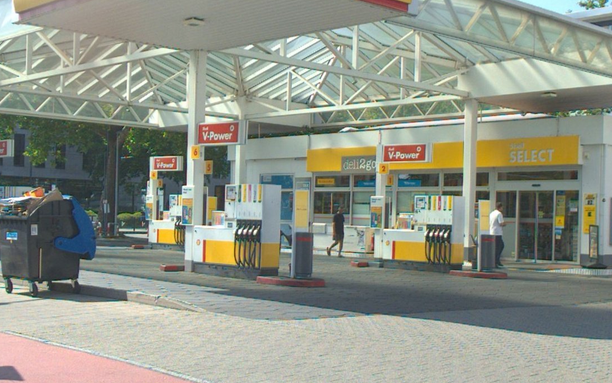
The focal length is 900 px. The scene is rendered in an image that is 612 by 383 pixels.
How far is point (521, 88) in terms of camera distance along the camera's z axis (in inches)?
1078

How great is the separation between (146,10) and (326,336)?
29.9 ft

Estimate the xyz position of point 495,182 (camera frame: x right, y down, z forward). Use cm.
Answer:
(600, -26, 2925)

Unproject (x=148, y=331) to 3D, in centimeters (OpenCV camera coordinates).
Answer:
(-180, 153, 1020)

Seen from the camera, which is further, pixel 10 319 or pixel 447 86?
pixel 447 86

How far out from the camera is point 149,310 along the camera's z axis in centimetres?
1215

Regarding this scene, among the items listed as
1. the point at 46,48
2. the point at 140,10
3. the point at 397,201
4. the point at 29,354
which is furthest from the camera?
the point at 397,201

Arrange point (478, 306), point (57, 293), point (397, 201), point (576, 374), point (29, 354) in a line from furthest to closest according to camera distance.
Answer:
point (397, 201)
point (478, 306)
point (57, 293)
point (29, 354)
point (576, 374)

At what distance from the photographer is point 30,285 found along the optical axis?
44.6 ft

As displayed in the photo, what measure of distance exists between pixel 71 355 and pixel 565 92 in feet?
71.2

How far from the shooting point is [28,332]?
1006cm

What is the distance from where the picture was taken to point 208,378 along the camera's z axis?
7.72m

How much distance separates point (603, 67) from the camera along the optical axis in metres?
23.7

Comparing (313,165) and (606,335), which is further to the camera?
(313,165)

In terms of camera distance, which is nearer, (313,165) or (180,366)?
(180,366)

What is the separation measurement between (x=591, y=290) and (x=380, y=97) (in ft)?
59.1

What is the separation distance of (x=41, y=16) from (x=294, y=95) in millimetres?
20735

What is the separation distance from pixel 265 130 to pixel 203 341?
31.5 metres

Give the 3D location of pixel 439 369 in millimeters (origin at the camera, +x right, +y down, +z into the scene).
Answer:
(1181, 1514, 8112)

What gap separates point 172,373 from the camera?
7.96 m

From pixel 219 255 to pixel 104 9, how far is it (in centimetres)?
587

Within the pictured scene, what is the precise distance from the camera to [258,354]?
29.3ft

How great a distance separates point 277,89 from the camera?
36.6m
